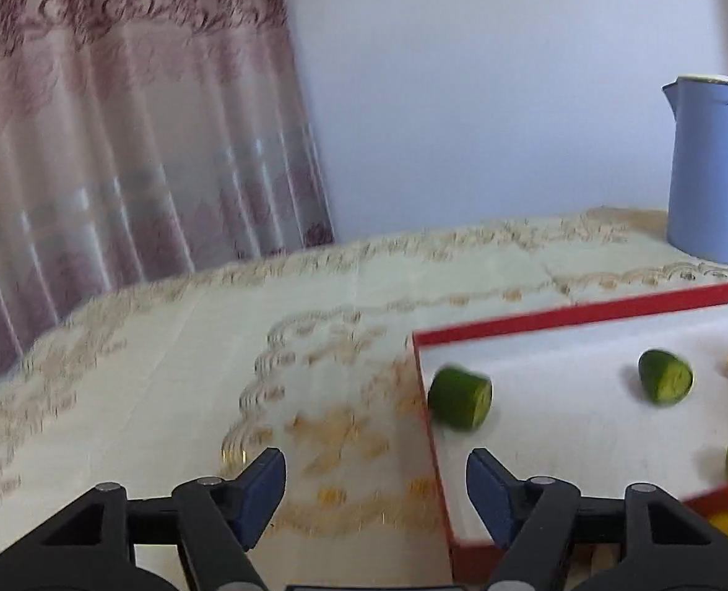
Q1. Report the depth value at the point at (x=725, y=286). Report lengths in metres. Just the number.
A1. 0.316

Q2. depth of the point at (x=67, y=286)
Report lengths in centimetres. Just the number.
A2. 78.0

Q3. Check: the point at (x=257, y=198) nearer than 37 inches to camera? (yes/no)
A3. No

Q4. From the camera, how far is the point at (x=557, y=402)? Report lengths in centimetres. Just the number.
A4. 27.9

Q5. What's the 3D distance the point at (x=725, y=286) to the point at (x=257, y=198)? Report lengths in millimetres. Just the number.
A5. 1134

